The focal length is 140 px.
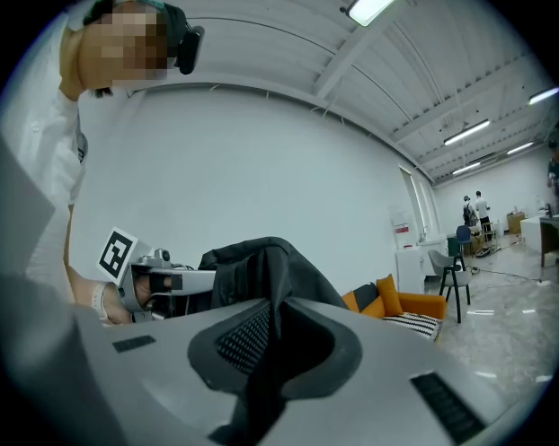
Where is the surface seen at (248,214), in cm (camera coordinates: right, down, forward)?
(-19.4, -5.6, 83.5)

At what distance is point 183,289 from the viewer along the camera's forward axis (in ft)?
0.389

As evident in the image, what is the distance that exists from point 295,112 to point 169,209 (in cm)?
149.8

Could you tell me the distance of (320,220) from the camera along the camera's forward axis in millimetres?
1023

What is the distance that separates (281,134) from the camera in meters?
1.088

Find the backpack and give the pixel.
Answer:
(272, 267)

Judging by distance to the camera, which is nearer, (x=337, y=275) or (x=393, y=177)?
(x=337, y=275)

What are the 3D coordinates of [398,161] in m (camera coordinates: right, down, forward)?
(2.385, -1.244, 2.068)

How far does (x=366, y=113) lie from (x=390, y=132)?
79.4 cm

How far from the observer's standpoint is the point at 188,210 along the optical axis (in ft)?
2.325

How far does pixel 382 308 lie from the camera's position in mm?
819

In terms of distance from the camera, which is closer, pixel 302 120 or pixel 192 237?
pixel 192 237

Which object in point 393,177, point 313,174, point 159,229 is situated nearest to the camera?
point 159,229

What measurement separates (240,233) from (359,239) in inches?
41.02

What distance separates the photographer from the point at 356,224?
3.810 ft

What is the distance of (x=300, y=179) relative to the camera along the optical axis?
104.0 centimetres

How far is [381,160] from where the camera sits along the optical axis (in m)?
1.721

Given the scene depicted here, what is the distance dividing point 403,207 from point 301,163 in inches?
54.03
